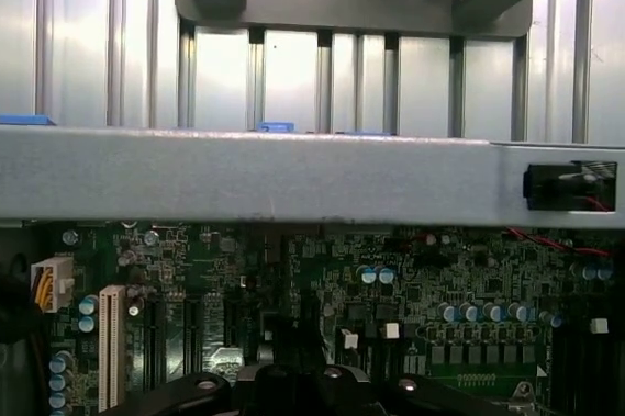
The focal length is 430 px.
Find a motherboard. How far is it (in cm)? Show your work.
Pixel: (455, 305)
Opposite edges: (49, 325), (564, 309)
Span in the image = √((564 - 49)² + (325 - 309)²) = 515 px
Actual span ≈ 28.0 cm
Distance from the camera = focal length · actual span / span in the image = 430 · 28.0 / 515 = 23.4 cm
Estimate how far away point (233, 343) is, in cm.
22.5
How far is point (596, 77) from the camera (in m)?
0.26
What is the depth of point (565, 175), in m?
0.08
